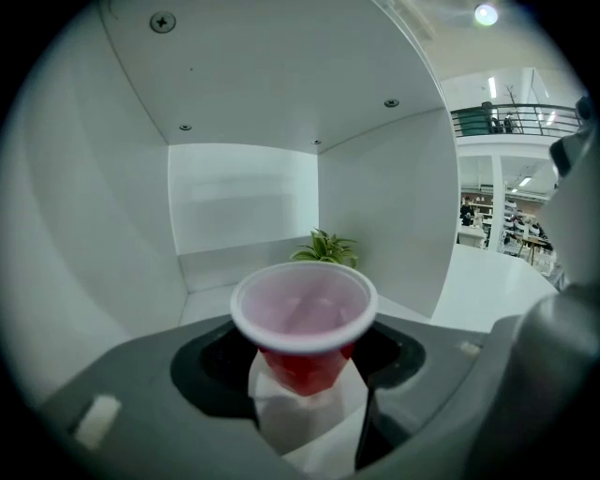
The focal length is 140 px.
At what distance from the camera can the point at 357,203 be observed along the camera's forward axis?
195 mm

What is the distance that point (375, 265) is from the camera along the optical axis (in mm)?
184

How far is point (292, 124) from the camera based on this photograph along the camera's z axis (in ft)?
0.488

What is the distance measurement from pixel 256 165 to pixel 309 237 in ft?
0.633

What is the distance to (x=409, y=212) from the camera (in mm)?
135

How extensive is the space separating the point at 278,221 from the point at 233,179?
5.29 inches

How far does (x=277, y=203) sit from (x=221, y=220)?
12.6cm

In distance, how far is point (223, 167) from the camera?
0.805 feet

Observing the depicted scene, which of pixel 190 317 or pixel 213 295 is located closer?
pixel 190 317

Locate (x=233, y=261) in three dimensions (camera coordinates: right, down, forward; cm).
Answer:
(-10.8, 3.2, 21.2)

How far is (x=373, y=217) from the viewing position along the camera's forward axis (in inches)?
6.93

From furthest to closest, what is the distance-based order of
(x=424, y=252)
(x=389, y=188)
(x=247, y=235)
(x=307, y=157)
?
(x=307, y=157) → (x=247, y=235) → (x=389, y=188) → (x=424, y=252)

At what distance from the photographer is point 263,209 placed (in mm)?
303

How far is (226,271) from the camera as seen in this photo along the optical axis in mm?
208

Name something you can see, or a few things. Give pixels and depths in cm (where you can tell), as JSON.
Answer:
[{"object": "cup", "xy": [304, 322]}, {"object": "small green plant", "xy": [325, 248], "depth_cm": 17.8}]

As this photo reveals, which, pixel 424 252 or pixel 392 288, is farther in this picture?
pixel 392 288

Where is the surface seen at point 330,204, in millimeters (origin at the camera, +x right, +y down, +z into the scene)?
(51, -65, 244)

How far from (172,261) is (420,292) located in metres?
0.312
